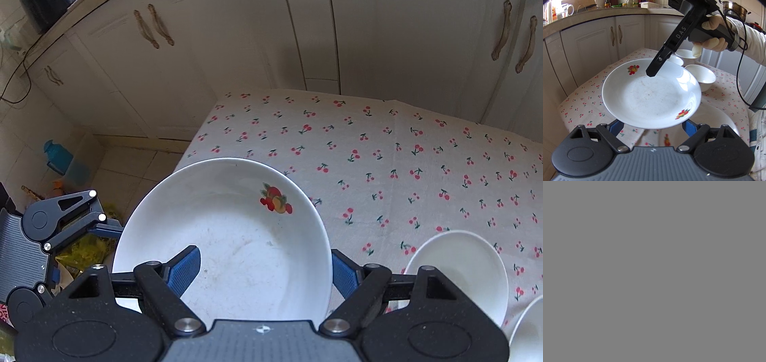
### how far is point (728, 29) from the larger plain white plate located at (717, 118) in real life
(Unit: m) A rough figure will do.
From the larger plain white plate located at (717, 118) to point (728, 29) it is 0.21 metres.

### Depth reading at the larger plain white plate located at (717, 118), in m? A rough figure will do.
The camera's distance to the larger plain white plate located at (717, 118) comes out to 0.22 metres.

### Identify whichever of point (580, 82) and point (704, 57) lies farther from the camera.
From the camera's viewpoint, the farther of point (580, 82) and point (704, 57) is point (704, 57).

### Compute the norm of the vector from point (620, 21) to point (704, 57). (Unit: m) A rough figure will do.
The Euclidean distance from point (620, 21) to point (704, 57) measures 0.73 metres.

### How much distance separates the camera from point (576, 149), in m? A rough figure will do.
Judging by eye, point (576, 149) is 0.05 metres from the camera.

### closer to camera: point (728, 29) or point (640, 20)?
Comparing how far point (728, 29) and point (640, 20) are from the camera, the nearer is point (728, 29).

### how far away is point (639, 55) from the camera in this shot
(Unit: m) A rough figure will do.
Looking through the camera, point (639, 55) is about 0.52 metres away.

### From point (576, 149), how far is point (639, 55), in m? A rough figure will do.
In the real scene, point (576, 149) and point (639, 55) are separated by 0.53 metres, point to point.

